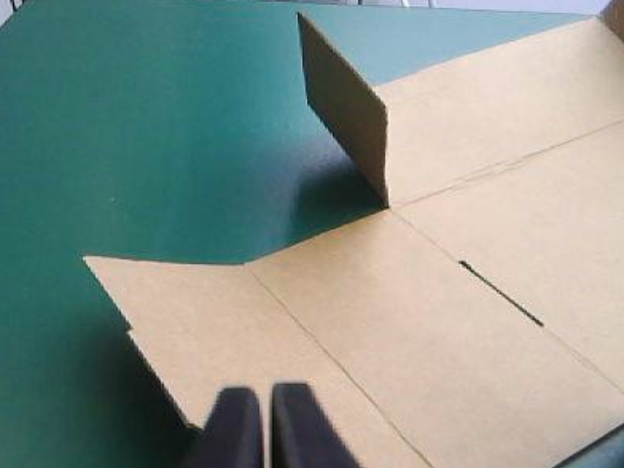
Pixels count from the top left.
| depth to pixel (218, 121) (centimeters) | 54.5 |
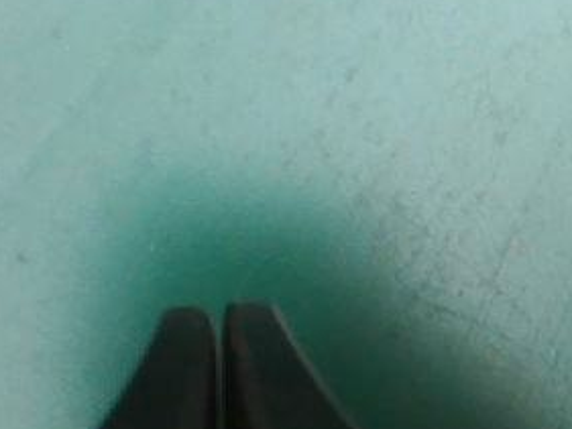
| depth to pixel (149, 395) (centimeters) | 9.5 |
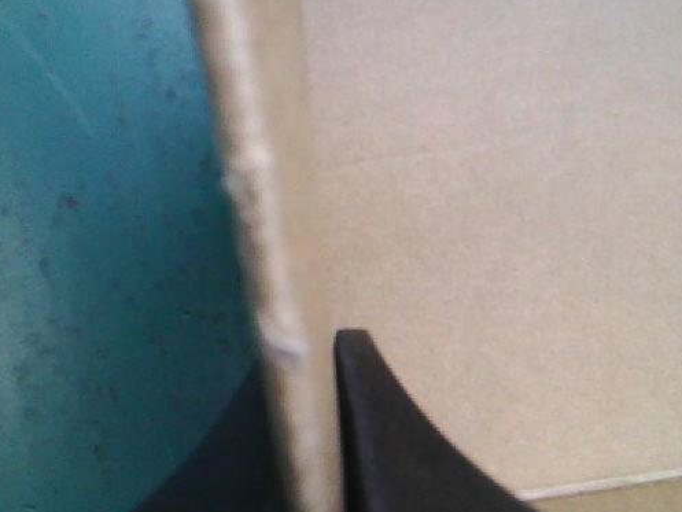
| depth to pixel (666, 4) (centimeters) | 18.9 |
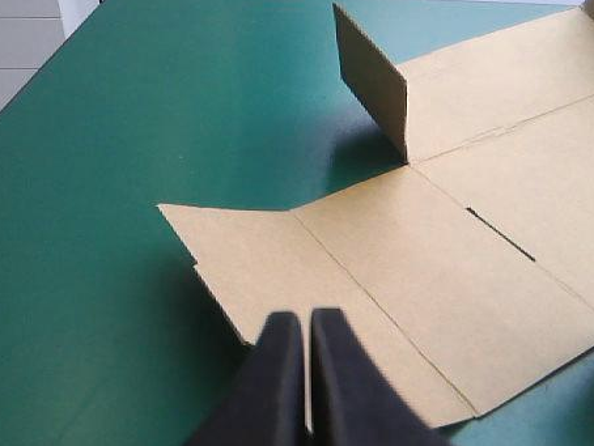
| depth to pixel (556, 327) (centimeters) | 35.2 |
